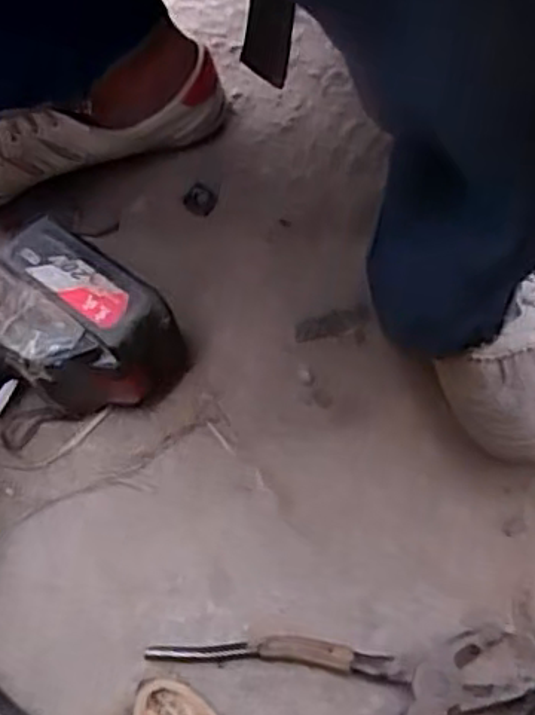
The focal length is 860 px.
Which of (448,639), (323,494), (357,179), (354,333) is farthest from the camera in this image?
(357,179)

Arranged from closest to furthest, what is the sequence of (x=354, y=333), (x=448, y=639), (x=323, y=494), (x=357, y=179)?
(x=448, y=639)
(x=323, y=494)
(x=354, y=333)
(x=357, y=179)

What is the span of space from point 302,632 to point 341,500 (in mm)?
77

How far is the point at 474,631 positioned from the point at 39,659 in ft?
0.755

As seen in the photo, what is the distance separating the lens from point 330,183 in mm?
610

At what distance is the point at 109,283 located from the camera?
1.592ft

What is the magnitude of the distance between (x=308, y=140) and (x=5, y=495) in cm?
32.4

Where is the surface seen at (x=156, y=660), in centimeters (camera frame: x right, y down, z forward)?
(-5.8, 15.8, 45.8)

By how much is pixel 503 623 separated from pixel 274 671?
12.4 cm

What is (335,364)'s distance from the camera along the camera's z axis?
54.3 centimetres

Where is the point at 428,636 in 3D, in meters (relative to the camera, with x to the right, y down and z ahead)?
(0.086, 0.148, 0.459)

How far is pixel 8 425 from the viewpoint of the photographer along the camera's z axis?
0.525 m

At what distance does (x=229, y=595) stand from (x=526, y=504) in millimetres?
176

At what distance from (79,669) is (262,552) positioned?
0.113m

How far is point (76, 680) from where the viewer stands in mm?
458

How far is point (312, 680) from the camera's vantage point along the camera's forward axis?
0.455m

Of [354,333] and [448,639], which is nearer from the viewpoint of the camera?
[448,639]

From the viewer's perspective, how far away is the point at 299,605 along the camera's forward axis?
1.543 feet

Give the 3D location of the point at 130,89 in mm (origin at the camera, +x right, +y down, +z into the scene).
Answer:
(-88, -172, 548)

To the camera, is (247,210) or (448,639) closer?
(448,639)

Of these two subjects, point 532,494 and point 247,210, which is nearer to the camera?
point 532,494

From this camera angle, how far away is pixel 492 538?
0.483 metres

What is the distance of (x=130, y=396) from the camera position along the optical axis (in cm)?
50.8
